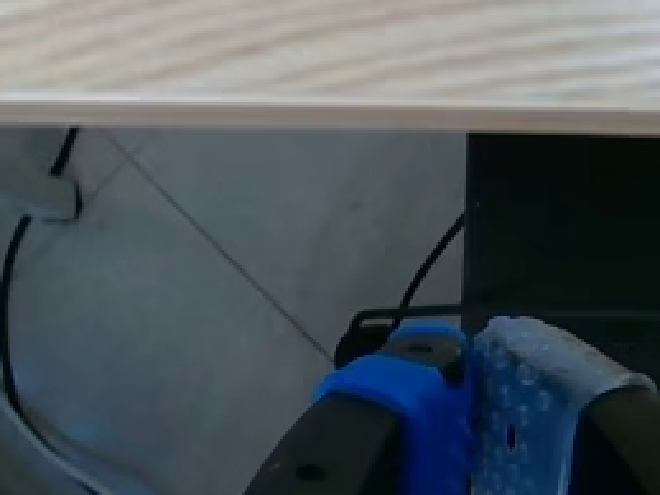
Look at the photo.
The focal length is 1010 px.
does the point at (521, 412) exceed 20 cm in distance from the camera no
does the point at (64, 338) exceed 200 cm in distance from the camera no
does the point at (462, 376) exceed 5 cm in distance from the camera yes
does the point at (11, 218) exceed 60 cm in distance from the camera yes
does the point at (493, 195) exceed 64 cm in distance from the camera no
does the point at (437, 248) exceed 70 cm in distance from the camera yes
